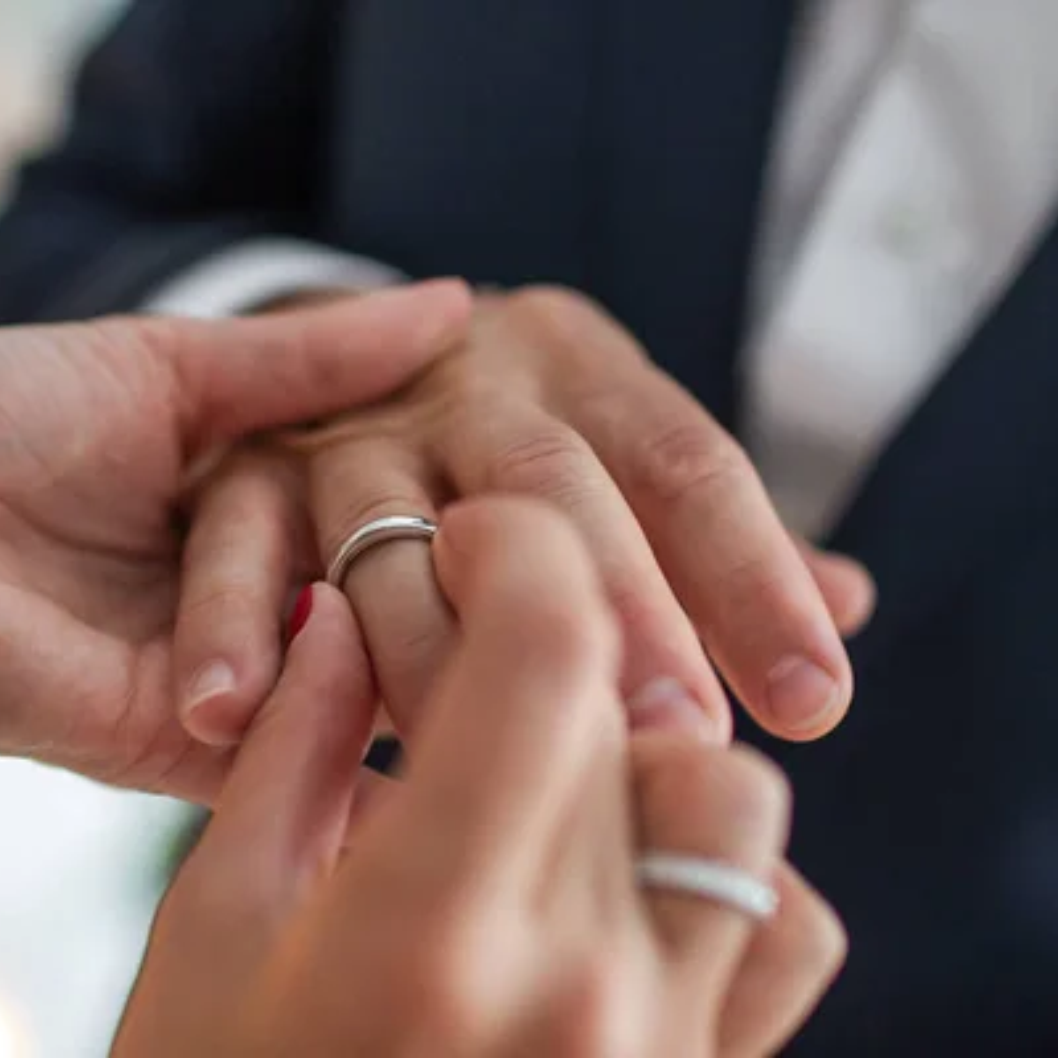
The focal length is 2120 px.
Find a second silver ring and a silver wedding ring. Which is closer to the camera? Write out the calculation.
Second silver ring: pixel (376, 540), depth ≈ 35.6 cm
Silver wedding ring: pixel (710, 882), depth ≈ 27.3 cm
Comparison: 27.3 < 35.6
Closer to the camera: silver wedding ring
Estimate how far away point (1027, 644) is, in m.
0.43
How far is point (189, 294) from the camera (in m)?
0.48
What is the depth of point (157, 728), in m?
0.36
